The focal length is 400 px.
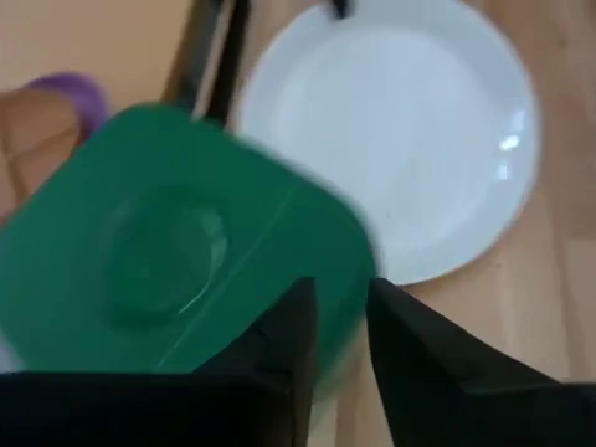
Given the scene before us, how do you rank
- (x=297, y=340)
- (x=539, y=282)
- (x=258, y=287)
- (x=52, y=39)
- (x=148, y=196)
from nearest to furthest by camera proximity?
(x=297, y=340) → (x=258, y=287) → (x=148, y=196) → (x=539, y=282) → (x=52, y=39)

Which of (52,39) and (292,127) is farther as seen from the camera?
(52,39)

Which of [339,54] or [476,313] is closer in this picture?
[476,313]

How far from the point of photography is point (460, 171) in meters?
0.355

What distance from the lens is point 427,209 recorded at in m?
0.352

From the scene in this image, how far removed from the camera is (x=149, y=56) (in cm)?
57.2

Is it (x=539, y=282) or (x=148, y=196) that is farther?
(x=539, y=282)

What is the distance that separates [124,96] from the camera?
21.29 inches

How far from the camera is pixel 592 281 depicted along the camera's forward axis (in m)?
0.309

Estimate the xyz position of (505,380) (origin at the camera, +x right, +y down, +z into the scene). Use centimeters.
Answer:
(2.9, 2.2, 5.6)

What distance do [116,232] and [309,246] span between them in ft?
0.276

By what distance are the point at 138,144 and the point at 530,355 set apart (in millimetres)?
301

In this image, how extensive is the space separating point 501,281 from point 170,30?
55.3 cm

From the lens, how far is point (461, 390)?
0.176 feet

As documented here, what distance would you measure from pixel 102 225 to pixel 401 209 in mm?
254

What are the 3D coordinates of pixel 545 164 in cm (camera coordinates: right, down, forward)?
(22.1, -5.3, 36.1)

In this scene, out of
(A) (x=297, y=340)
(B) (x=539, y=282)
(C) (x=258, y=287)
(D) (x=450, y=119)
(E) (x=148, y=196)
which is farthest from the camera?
(D) (x=450, y=119)

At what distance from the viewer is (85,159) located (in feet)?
0.637

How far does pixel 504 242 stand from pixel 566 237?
0.047 metres

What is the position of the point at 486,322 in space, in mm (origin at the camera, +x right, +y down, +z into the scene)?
(146, 77, 312)

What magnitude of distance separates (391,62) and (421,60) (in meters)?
0.029

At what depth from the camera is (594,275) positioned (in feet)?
1.019

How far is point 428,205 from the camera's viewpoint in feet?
1.157
